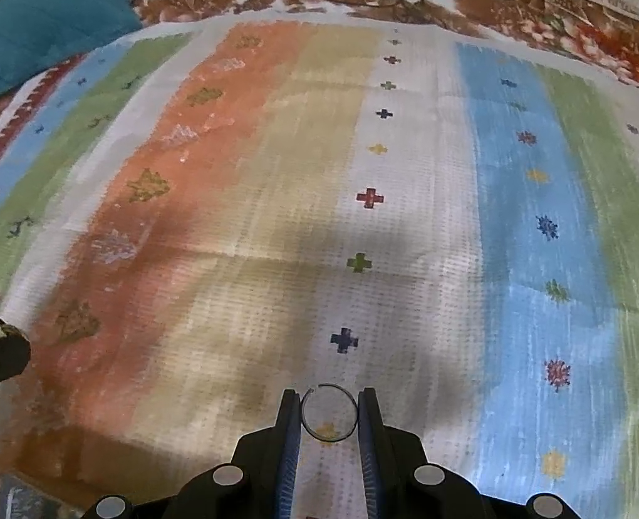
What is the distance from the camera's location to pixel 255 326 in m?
0.236

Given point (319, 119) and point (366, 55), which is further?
point (366, 55)

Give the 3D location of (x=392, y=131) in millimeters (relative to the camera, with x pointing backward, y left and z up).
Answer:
(-334, -65, 117)

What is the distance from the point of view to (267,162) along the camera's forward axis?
1.046 ft

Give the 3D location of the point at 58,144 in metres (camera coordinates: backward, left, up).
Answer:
(-0.379, 0.318, 0.153)

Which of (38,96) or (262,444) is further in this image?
(38,96)

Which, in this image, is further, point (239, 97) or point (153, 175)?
point (239, 97)

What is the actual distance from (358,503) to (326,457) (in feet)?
0.101

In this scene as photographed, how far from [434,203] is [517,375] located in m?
0.140

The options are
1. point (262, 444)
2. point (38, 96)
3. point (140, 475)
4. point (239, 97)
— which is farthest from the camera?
point (38, 96)

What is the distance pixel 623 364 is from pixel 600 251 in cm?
9.7

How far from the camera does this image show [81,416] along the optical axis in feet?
0.657

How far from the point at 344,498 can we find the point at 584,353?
7.16 inches

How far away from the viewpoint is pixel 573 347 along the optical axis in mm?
211

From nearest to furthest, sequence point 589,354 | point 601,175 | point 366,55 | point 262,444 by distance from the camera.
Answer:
point 262,444 → point 589,354 → point 601,175 → point 366,55

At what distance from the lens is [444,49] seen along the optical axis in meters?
0.438

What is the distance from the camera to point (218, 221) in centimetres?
28.6

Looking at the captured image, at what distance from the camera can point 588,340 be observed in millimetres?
213

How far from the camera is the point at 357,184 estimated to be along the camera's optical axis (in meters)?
0.298

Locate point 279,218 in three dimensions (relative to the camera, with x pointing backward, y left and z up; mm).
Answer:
(-283, 29, 31)

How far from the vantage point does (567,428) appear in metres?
0.183

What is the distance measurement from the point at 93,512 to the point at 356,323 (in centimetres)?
19.0

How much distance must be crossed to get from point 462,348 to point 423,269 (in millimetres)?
59
